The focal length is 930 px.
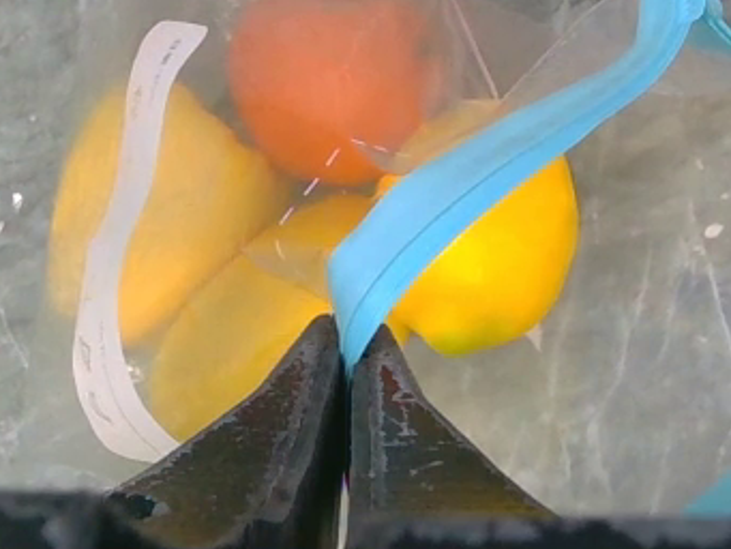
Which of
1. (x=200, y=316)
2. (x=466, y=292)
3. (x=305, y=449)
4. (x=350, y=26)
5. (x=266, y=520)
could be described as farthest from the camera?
(x=350, y=26)

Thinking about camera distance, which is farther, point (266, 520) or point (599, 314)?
point (599, 314)

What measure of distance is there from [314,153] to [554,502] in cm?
19.0

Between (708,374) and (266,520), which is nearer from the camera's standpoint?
(266,520)

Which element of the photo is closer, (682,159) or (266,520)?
(266,520)

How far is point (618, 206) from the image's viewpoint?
38.5 centimetres

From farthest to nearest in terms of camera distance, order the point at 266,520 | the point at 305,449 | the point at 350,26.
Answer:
the point at 350,26 → the point at 305,449 → the point at 266,520

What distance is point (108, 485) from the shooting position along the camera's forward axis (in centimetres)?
38.7

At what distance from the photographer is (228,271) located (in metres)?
0.305

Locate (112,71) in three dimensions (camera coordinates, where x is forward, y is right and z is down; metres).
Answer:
(0.369, -0.101, -0.081)

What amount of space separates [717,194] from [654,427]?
0.338 ft

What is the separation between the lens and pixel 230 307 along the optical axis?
0.296 m

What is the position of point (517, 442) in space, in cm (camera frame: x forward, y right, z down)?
(39.3, 6.4, 7.1)

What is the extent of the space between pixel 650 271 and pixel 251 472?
1.081 feet

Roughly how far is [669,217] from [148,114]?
0.217 meters

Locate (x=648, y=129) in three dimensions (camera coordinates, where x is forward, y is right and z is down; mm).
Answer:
(382, 119, -61)

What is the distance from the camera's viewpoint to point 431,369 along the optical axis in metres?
0.388

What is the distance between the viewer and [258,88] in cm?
31.0

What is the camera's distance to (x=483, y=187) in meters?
0.133

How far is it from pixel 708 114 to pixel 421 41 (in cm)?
13.4

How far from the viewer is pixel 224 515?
0.076 metres

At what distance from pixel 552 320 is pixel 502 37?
11.9 centimetres

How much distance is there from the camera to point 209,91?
31.6 centimetres
